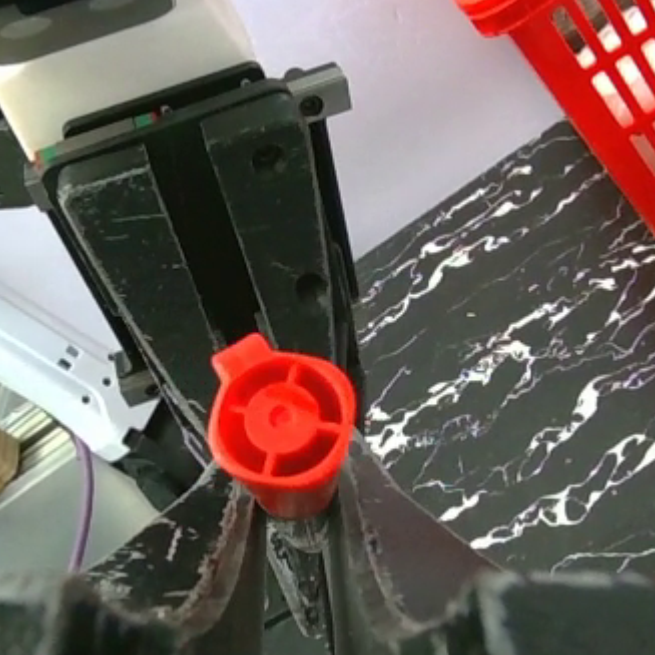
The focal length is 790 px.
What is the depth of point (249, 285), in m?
0.197
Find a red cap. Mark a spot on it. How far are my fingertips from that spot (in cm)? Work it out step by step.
Where the fingertips would meet: at (299, 443), depth ~ 14.9 cm
Red cap: at (285, 403), depth ~ 10.4 cm
Ahead = object depth - fingertip depth = 10.4 - 14.9 = -4.5 cm
Right of the fingertips ~ -0.1 cm
Down from the fingertips ~ -1.1 cm
Distance = sqrt(ahead**2 + right**2 + down**2) = sqrt((-4.5)**2 + (-0.1)**2 + (-1.1)**2) = 4.6 cm
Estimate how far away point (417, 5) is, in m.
0.688
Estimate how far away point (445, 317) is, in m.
0.654
